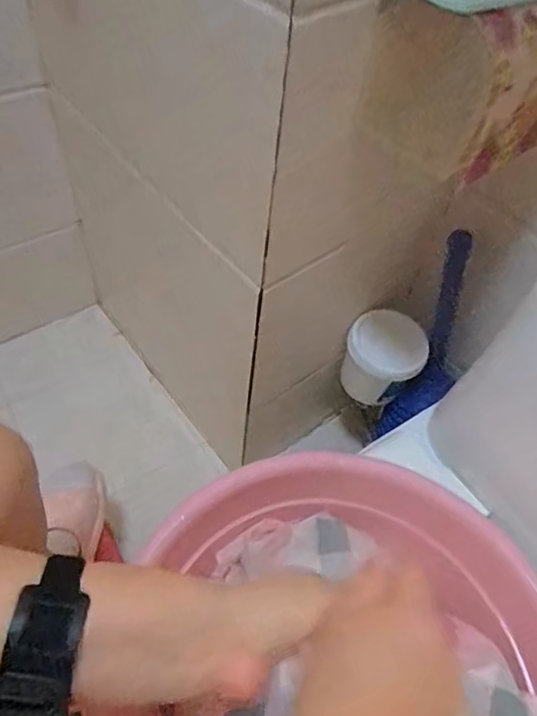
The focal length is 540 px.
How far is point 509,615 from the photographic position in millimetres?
475

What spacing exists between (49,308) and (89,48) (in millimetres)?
615

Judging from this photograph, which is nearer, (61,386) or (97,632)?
(97,632)

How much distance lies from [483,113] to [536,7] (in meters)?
0.092

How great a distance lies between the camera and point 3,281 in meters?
1.123

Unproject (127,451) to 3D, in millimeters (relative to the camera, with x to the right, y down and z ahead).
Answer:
(-295, 194, 1128)

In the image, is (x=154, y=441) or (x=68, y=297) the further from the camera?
(x=68, y=297)

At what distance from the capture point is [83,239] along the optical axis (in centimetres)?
116.5

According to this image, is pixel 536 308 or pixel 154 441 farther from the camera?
pixel 154 441

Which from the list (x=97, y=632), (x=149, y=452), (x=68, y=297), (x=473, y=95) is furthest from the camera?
(x=68, y=297)

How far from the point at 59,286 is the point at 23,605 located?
3.383 feet

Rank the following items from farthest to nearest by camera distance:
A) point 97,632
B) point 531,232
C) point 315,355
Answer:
point 315,355, point 531,232, point 97,632

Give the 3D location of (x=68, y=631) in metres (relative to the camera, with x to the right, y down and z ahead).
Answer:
(-0.103, 0.141, 0.281)

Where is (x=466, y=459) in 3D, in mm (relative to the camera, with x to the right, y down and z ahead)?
(261, 134, 744)

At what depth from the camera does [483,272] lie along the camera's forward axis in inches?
32.06

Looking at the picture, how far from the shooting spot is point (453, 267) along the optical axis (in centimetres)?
82.4

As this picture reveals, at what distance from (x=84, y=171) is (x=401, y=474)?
2.876 ft

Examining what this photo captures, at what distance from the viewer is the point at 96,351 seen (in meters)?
1.214

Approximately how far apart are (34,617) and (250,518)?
268 mm

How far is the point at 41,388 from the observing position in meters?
1.157

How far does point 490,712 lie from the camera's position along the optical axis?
408 millimetres

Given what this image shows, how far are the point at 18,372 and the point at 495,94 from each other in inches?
41.54

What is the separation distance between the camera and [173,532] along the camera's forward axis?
0.469 m
